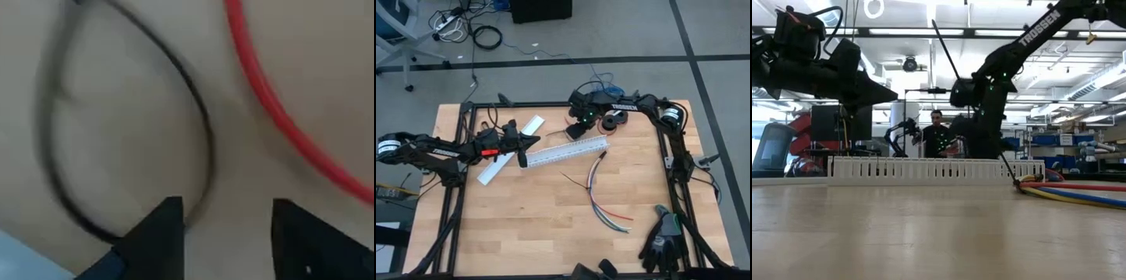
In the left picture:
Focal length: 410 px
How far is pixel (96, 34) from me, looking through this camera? Its depth is about 12.5 centimeters.
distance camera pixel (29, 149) Close to 13.7 centimeters.
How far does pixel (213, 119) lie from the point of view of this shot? Roughly 12.4 centimeters from the viewpoint.
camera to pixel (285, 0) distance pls About 11.4 centimeters.
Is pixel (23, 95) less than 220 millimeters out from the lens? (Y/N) Y
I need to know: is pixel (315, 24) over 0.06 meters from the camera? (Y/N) Y
